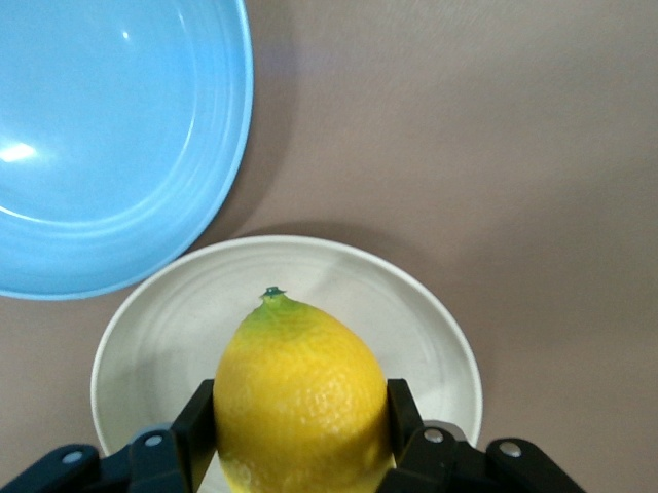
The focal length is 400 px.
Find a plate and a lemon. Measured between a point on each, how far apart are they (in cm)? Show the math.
Plate: pixel (126, 95), depth ≈ 18.1 cm
Lemon: pixel (300, 389), depth ≈ 11.7 cm
Gap across the image ≈ 14.1 cm
Depth gap = 18.1 - 11.7 = 6.4 cm
Straight-line distance = √(gap across the image² + depth gap²) = √(14.1² + 6.4²) = 15.5 cm
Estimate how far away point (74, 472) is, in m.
0.097
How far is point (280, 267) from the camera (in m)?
0.197
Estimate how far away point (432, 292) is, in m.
0.206
